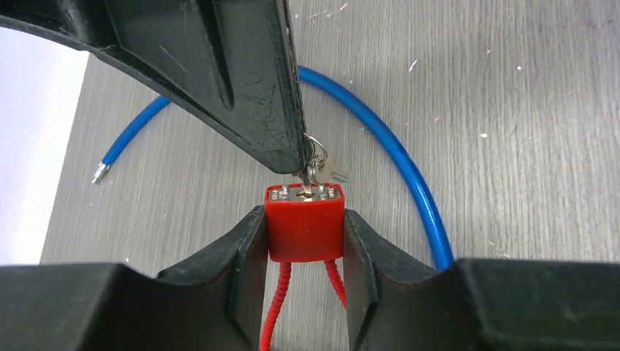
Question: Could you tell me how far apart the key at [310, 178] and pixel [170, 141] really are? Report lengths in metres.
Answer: 0.284

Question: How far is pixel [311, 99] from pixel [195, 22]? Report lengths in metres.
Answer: 0.187

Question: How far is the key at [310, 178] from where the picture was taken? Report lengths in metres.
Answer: 0.139

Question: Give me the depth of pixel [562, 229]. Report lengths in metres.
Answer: 0.179

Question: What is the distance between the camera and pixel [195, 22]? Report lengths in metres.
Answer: 0.101

